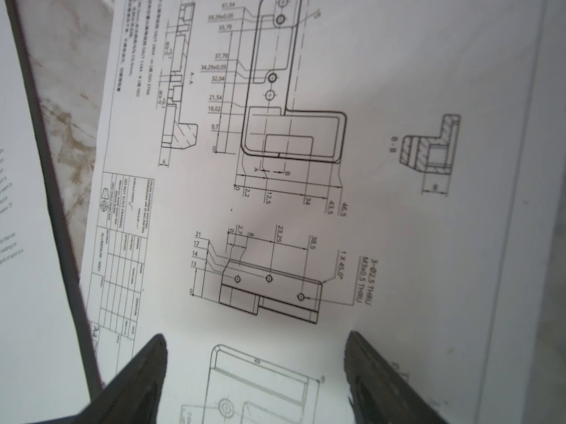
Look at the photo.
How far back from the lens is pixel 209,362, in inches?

The depth is 4.4 inches.

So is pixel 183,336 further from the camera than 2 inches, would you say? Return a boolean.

True

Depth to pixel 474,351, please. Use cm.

Roughly 8.9 centimetres.

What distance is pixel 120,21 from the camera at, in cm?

The camera is 12.6 centimetres from pixel 120,21.

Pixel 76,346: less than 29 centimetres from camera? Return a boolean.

True

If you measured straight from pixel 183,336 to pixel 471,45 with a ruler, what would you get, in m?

Around 0.162 metres.

